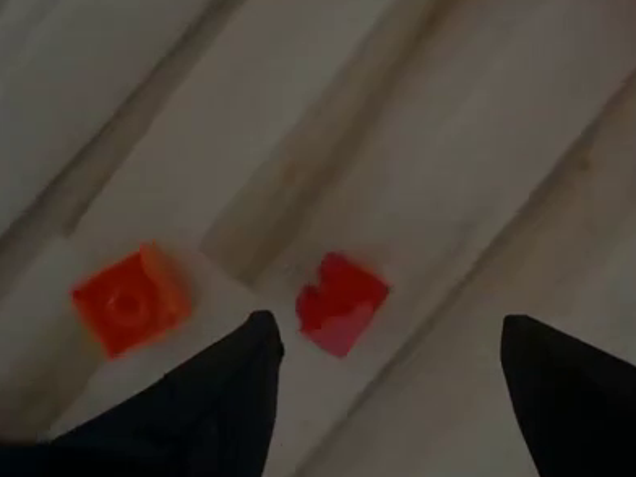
Operator: Suppose the picture is mirrored top-to-bottom. Is the orange block at pixel [132, 297] then to the right or left of the red block at pixel [343, 300]?
Robot: Left
Operator: If you covered the right half of this photo with your hand, would most of the orange block at pixel [132, 297] still be visible?
Robot: Yes
